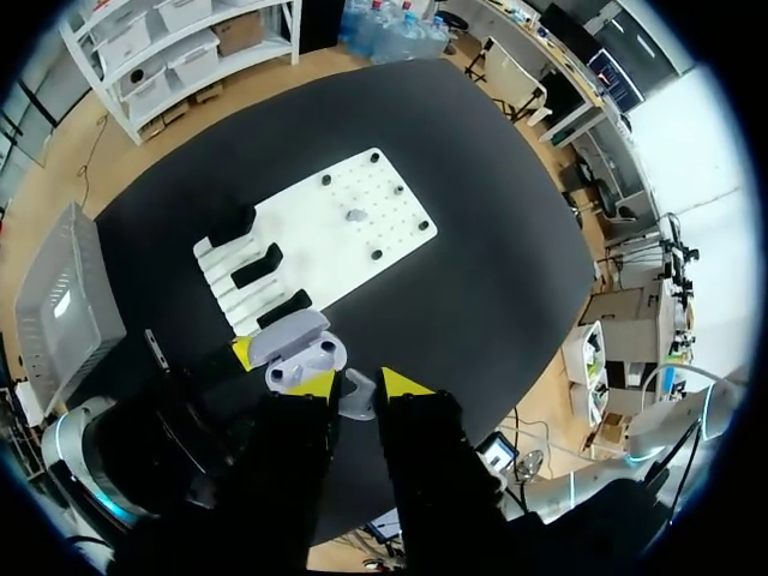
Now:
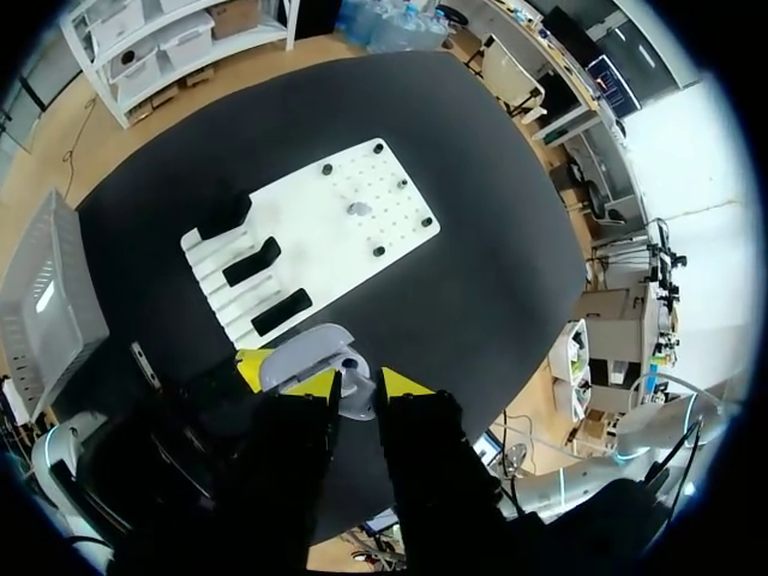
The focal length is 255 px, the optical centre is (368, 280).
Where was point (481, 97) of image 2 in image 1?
[481, 103]
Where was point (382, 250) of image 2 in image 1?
[379, 253]
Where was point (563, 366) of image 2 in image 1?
[579, 370]
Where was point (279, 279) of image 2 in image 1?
[283, 282]
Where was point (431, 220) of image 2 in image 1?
[427, 223]
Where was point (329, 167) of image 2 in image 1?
[328, 178]
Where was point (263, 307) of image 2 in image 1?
[268, 308]
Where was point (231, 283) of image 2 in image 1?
[238, 286]
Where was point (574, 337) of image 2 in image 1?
[589, 340]
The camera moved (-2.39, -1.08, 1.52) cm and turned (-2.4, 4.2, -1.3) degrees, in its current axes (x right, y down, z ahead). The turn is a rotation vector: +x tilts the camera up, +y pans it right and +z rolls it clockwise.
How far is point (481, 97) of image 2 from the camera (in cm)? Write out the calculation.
Same point in image 1: (481, 103)
Lens distortion: too large to triangulate
Depth ≈ 41.4 cm
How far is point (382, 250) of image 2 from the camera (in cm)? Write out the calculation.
Same point in image 1: (379, 253)
Lens distortion: small
With the camera's turn undone = (379, 253) rotated by (2.4, -4.2, 1.3) degrees = (361, 242)
Disparity in x = 361 - 382 = -21 px
Pixels from centre = 361 - 368 = -7 px
Depth = (focal length × move right - pixels from centre × move ahead) / disparity = (255 × (-2.39) - (-7) × 1.52) / (-21) = (-609.45 - (-10.64)) / (-21) = -598.81 / (-21) = 28.5 cm
